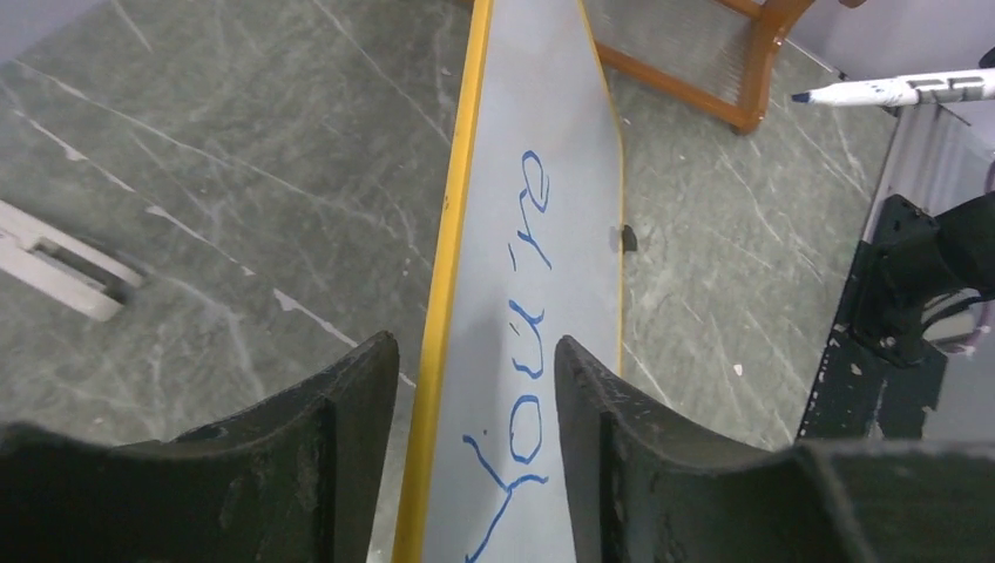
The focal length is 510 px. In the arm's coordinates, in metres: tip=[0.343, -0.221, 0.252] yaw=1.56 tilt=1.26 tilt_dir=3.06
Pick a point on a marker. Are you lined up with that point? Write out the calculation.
Marker: pixel (962, 85)
Spot straight below the gripper: (470, 350)
Error right in the picture: about 0.153 m
Error up in the picture: about 0.087 m
Picture right, in the arm's axes = (cos(yaw), sin(yaw)) = (cos(1.56), sin(1.56)) = (0.011, 1.000)
Picture up, in the arm's axes = (-sin(yaw), cos(yaw)) = (-1.000, 0.011)
Move = error right * picture right + error up * picture up = 0.153 * (0.011, 1.000) + 0.087 * (-1.000, 0.011) = (-0.085, 0.154) m
New position = tip + move = (0.343, -0.221) + (-0.085, 0.154) = (0.258, -0.067) m
Length of the move = sqrt((-0.085)^2 + 0.154^2) = 0.176 m
Lined up (within 0.02 m)? 0.176 >= 0.02, so no
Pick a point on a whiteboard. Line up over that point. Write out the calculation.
Whiteboard: pixel (527, 286)
Spot straight below the gripper: (470, 350)
Error right in the picture: about 0.031 m
Error up in the picture: about 0.039 m
Picture right, in the arm's axes = (cos(yaw), sin(yaw)) = (cos(1.56), sin(1.56)) = (0.011, 1.000)
Picture up, in the arm's axes = (-sin(yaw), cos(yaw)) = (-1.000, 0.011)
Move = error right * picture right + error up * picture up = 0.031 * (0.011, 1.000) + 0.039 * (-1.000, 0.011) = (-0.039, 0.031) m
New position = tip + move = (0.343, -0.221) + (-0.039, 0.031) = (0.304, -0.190) m
Length of the move = sqrt((-0.039)^2 + 0.031^2) = 0.050 m
Already lined up (within 0.02 m)? 0.050 >= 0.02, so no
